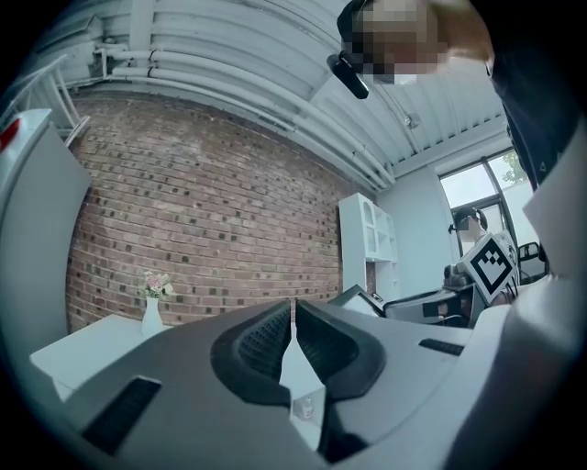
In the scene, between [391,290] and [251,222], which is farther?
[391,290]

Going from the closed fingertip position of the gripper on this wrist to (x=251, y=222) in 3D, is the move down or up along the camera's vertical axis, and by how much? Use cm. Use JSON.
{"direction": "up", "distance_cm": 14.2}

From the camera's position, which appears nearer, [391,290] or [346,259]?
[346,259]

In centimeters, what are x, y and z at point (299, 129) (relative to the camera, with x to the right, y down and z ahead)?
(5.0, -119.2, 136.6)

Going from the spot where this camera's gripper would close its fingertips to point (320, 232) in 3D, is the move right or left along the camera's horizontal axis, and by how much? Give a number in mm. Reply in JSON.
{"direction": "right", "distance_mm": 256}

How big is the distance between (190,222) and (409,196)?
10.215 ft

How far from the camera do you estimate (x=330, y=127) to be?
130.8cm

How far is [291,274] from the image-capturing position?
1.12 m

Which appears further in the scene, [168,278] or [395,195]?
[395,195]

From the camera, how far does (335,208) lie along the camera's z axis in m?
1.66

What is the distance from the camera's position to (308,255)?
1.27 meters

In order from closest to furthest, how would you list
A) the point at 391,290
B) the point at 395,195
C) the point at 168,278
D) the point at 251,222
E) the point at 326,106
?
the point at 168,278 < the point at 251,222 < the point at 326,106 < the point at 391,290 < the point at 395,195

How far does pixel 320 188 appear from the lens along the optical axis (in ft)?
5.20

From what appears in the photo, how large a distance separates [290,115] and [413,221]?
96.89 inches

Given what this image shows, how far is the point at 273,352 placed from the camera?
74 mm

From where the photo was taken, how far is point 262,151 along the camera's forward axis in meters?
1.22

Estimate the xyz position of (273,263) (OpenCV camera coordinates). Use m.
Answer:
(-0.164, 0.230, 1.052)

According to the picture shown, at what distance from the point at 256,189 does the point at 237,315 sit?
1.15 meters

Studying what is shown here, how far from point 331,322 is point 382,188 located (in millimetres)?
3036

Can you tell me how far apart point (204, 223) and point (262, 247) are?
441mm

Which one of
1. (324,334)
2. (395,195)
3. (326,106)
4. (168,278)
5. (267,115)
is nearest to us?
(324,334)

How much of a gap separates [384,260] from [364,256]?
0.55m

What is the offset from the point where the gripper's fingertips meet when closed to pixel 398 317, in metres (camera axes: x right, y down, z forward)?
(0.140, 0.066, 0.045)

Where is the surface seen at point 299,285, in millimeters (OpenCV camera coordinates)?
(38, 441, 1141)

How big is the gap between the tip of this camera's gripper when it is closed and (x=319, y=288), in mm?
1263

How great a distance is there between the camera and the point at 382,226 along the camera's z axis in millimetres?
1772

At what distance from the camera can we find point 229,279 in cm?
84.4
